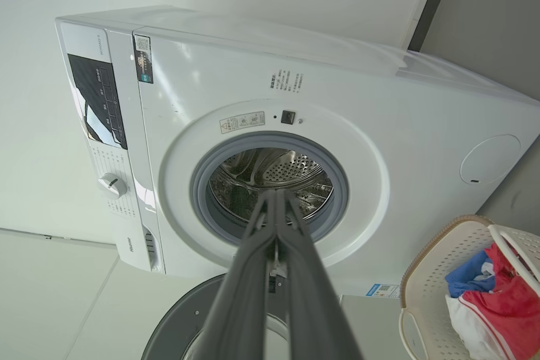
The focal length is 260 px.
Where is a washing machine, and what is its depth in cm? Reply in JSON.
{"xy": [236, 106], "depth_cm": 42.7}
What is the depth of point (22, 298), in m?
1.303
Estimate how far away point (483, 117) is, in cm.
42.0
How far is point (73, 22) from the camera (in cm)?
35.3
